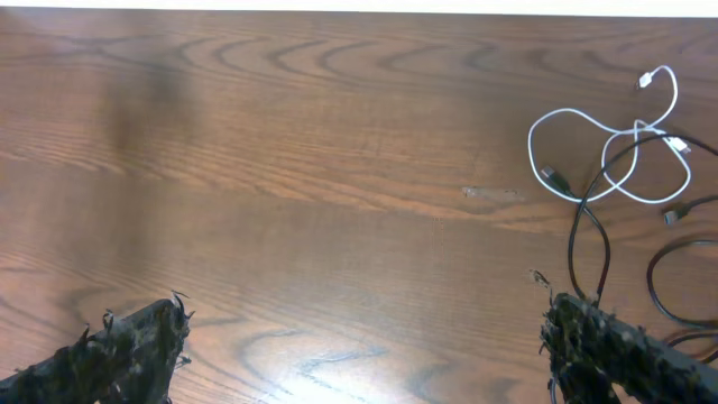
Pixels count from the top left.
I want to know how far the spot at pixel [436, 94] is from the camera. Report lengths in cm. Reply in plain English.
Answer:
The spot at pixel [436, 94] is at a depth of 55.7 cm.
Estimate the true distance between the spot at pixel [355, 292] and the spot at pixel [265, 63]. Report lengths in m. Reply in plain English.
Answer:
The spot at pixel [355, 292] and the spot at pixel [265, 63] sit about 0.421 m from each other.
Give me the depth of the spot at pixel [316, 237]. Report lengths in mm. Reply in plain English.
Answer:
In camera coordinates, the spot at pixel [316, 237] has a depth of 522 mm.
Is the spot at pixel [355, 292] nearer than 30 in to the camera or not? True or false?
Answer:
true
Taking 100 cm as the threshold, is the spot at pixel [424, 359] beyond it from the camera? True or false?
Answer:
false
